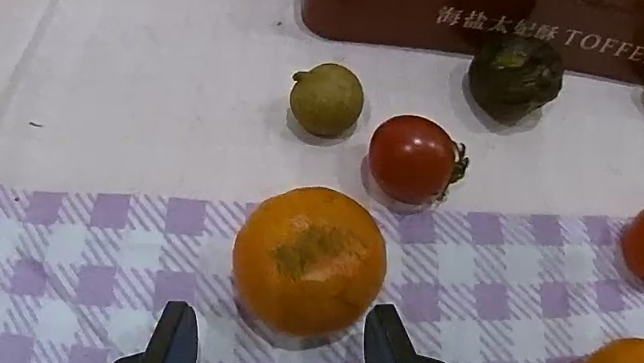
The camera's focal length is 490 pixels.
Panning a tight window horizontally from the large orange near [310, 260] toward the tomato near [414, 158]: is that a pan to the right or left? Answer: right
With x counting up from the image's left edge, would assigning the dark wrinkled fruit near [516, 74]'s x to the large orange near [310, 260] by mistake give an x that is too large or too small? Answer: too large
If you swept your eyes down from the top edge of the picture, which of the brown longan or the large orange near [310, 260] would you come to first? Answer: the brown longan
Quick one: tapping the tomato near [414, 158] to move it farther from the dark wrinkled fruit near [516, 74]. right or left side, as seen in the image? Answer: right
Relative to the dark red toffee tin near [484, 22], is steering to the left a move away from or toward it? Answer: away from
